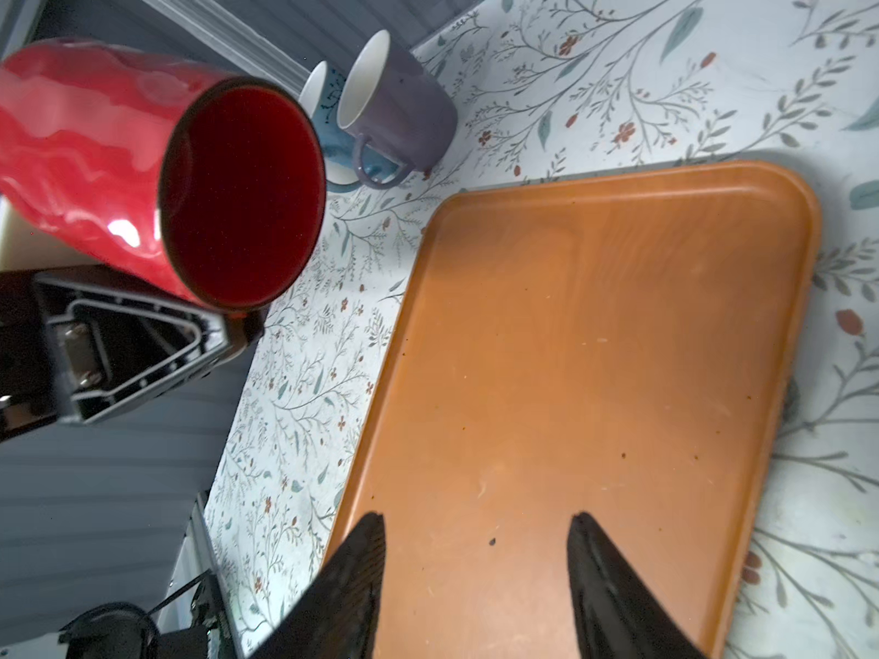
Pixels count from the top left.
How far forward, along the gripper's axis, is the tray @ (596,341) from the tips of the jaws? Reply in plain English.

The approach-axis offset between the TCP and the tray @ (596,341) is 11.5 cm.

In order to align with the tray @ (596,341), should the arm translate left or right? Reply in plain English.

Relative to the end effector, the tray @ (596,341) falls on the right.

